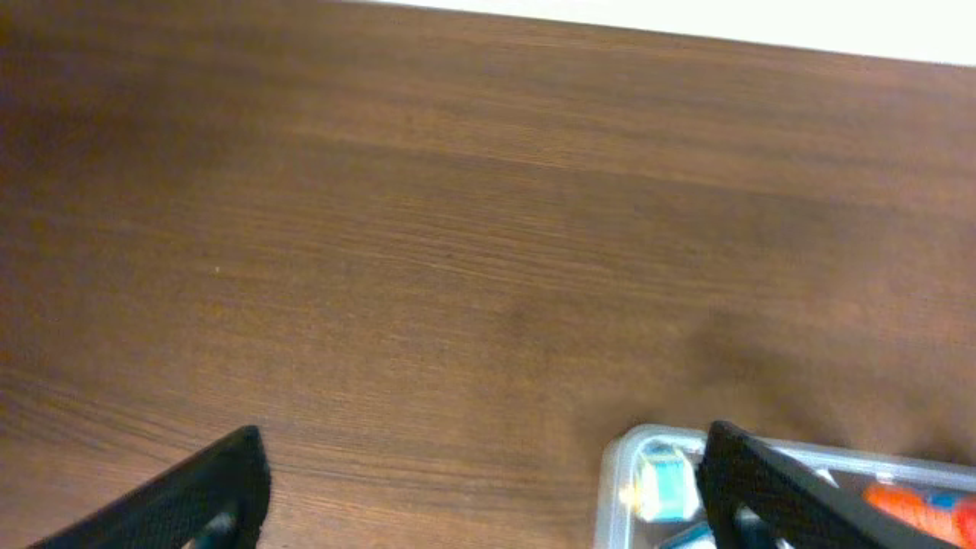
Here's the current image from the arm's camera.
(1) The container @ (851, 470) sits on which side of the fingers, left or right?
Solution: My answer: right.
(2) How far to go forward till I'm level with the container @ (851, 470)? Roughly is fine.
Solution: The container @ (851, 470): 7 inches.
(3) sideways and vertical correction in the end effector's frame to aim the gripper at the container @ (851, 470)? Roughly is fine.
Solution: It's 10 inches to the right and 8 inches down.
